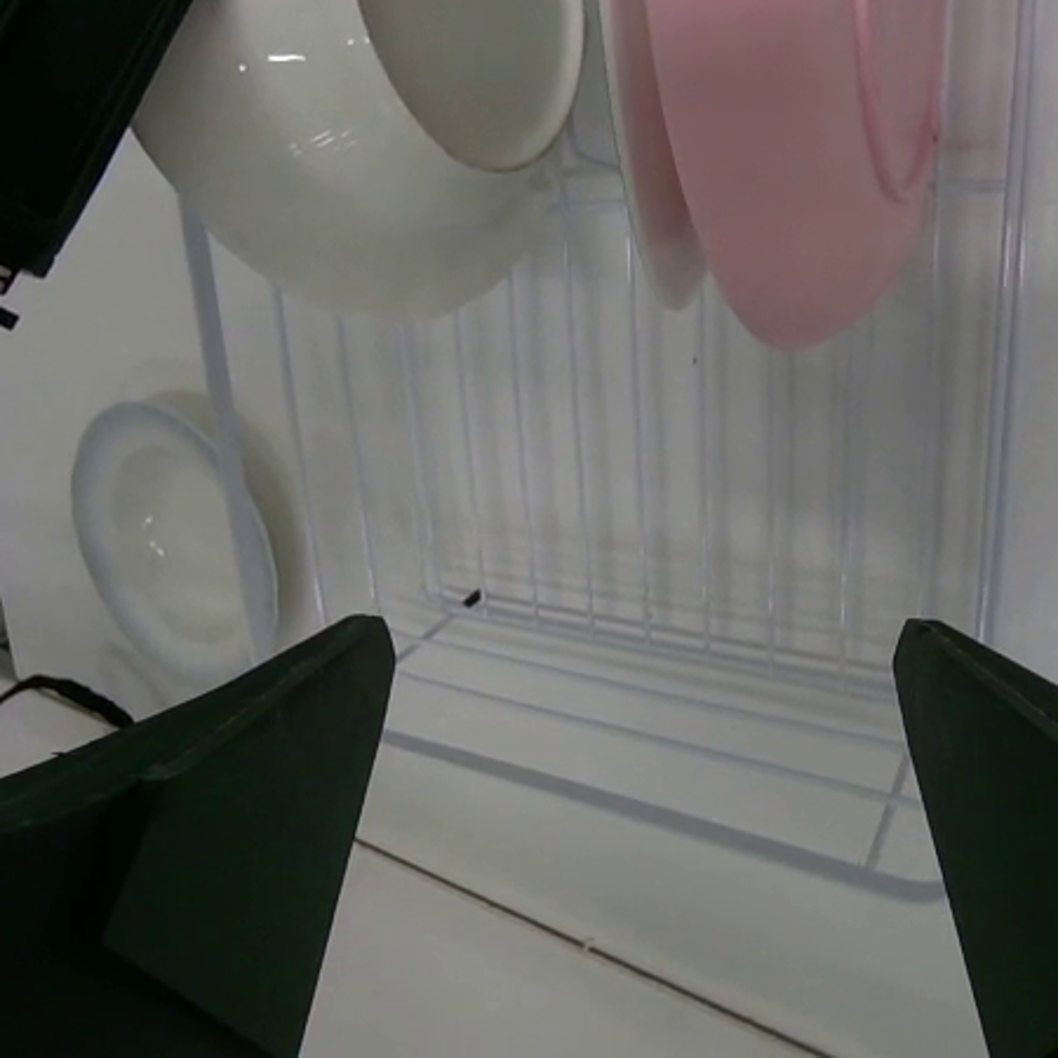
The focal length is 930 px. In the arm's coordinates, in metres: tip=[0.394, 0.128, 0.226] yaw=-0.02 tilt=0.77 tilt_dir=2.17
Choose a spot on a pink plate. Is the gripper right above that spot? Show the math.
Pink plate: at (793, 36)
Spot straight below the gripper: (946, 425)
Error right in the picture ≈ 0.006 m, ignoring height (the point only appears left of the landing spot because of the viewpoint)
Error up in the picture ≈ 0.098 m
Picture right, in the arm's axes = (cos(yaw), sin(yaw)) = (cos(-0.02), sin(-0.02)) = (1.000, -0.020)
Picture up, in the arm's axes = (-sin(yaw), cos(yaw)) = (0.020, 1.000)
Move = error right * picture right + error up * picture up = 0.006 * (1.000, -0.020) + 0.098 * (0.020, 1.000) = (0.008, 0.098) m
Goal = tip + move = (0.394, 0.128) + (0.008, 0.098) = (0.402, 0.226) m
Length of the move = sqrt(0.008^2 + 0.098^2) = 0.098 m
Lined up (within 0.02 m)? 0.098 >= 0.02, so no
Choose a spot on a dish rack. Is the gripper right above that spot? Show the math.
Dish rack: at (605, 506)
Spot straight below the gripper: (946, 425)
Error right in the picture ≈ -0.153 m
Error up in the picture ≈ -0.051 m
Picture right, in the arm's axes = (cos(yaw), sin(yaw)) = (cos(-0.02), sin(-0.02)) = (1.000, -0.020)
Picture up, in the arm's axes = (-sin(yaw), cos(yaw)) = (0.020, 1.000)
Move = error right * picture right + error up * picture up = -0.153 * (1.000, -0.020) + (-0.051) * (0.020, 1.000) = (-0.154, -0.048) m
Goal = tip + move = (0.394, 0.128) + (-0.154, -0.048) = (0.240, 0.080) m
Length of the move = sqrt((-0.154)^2 + (-0.048)^2) = 0.161 m
Lined up (within 0.02 m)? 0.161 >= 0.02, so no
